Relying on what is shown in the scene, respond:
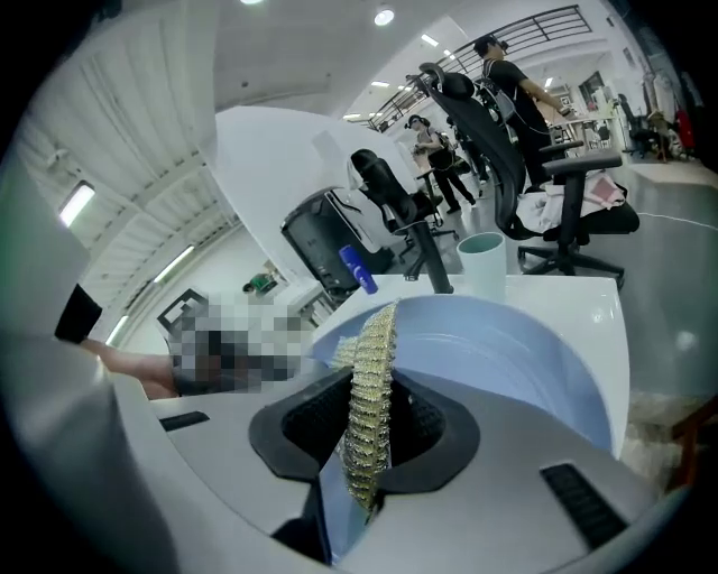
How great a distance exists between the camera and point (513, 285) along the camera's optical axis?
27.2cm

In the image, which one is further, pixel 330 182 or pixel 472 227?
pixel 330 182

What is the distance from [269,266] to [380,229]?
2043 millimetres

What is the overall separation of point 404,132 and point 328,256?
18.120ft

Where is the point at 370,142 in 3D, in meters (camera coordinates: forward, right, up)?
(2.947, 0.059, 3.013)

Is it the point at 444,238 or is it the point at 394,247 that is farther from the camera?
the point at 394,247

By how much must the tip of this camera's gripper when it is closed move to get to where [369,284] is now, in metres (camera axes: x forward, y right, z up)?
(0.447, 0.013, 0.058)

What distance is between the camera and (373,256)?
172.3 centimetres

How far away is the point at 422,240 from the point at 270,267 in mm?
2967

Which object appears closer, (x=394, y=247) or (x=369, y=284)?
(x=369, y=284)

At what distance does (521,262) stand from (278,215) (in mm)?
2215

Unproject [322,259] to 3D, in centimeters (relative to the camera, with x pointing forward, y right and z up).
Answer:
(157.6, -43.3, 25.1)

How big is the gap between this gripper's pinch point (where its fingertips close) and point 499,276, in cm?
26.7

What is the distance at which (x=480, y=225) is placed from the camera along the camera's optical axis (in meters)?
1.546

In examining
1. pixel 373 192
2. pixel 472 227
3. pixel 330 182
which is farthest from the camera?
pixel 330 182

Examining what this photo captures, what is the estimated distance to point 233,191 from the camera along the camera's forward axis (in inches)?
52.23

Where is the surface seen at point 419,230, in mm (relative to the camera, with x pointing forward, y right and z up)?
(314, 99, 108)

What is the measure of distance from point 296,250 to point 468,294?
174.5cm

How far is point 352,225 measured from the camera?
5.197 ft

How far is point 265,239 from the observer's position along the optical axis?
1.559 meters

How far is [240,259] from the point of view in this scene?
12.369ft

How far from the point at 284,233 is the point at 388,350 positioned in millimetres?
1878

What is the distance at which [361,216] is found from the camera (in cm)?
167.3

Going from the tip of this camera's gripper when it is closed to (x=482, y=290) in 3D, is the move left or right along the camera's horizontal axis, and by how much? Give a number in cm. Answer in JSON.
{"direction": "right", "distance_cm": 21.2}

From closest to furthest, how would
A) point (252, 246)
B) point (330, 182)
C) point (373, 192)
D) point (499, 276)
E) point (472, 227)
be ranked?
point (499, 276), point (373, 192), point (472, 227), point (330, 182), point (252, 246)

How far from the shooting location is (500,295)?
0.257m
